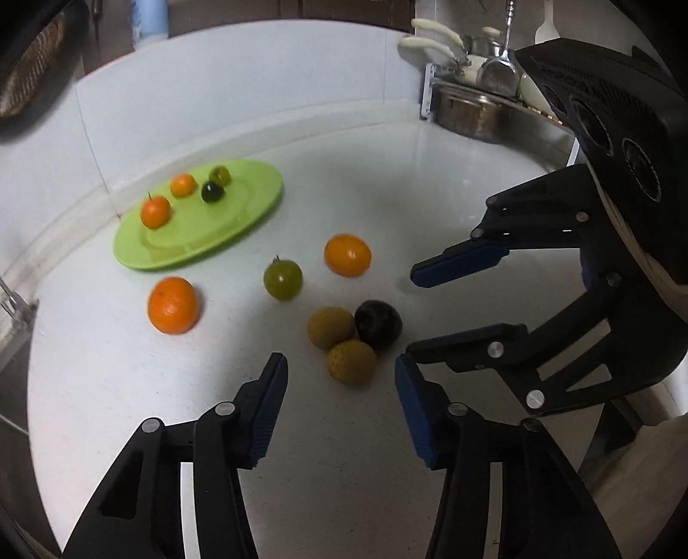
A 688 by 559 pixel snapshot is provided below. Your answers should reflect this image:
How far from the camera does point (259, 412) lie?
76 mm

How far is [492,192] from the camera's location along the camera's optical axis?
306 millimetres

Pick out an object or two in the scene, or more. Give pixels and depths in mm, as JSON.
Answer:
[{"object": "steel pot", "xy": [468, 113], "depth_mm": 444}, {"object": "green tomato", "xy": [282, 279], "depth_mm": 174}, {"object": "dark plum", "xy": [378, 324], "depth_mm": 148}, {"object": "green plate", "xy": [241, 210], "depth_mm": 257}]

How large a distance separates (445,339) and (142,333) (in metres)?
0.214

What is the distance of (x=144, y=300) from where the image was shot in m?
0.188

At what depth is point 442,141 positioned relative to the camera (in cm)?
44.6

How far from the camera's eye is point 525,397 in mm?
73

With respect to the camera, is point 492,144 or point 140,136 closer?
point 140,136

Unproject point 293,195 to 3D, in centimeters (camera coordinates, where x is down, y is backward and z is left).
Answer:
(-11.0, -28.4, 5.4)

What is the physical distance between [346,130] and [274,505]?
1.874 ft

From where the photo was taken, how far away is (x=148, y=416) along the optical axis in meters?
0.126

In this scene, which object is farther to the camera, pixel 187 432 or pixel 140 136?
pixel 140 136

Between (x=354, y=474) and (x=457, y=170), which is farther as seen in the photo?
(x=457, y=170)

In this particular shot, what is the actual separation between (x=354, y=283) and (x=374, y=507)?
15.2 centimetres

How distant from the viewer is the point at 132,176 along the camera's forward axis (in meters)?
0.282

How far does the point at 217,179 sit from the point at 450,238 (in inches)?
11.00

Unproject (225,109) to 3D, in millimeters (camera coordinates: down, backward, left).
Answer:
(-291, -318, 183)

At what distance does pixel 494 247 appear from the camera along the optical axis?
0.118 m
